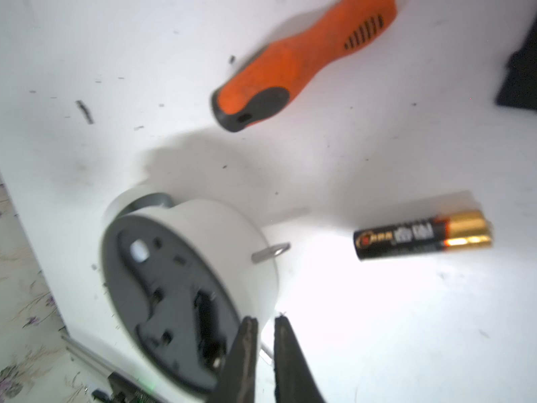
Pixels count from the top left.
<question>Is the battery leftward or rightward of the gripper?</question>
<answer>Right</answer>
<question>Determine how far the end effector tips are from the orange-and-black screwdriver. (Unit: centimetres)</question>
<answer>10.2 cm</answer>
<question>In this wrist-cam shot, should you move up or down to point straight at the battery?</question>
<answer>Up</answer>
<question>In the approach direction, what's the distance between the fingertips and the battery in centimetres?</question>
<answer>1.5 cm</answer>
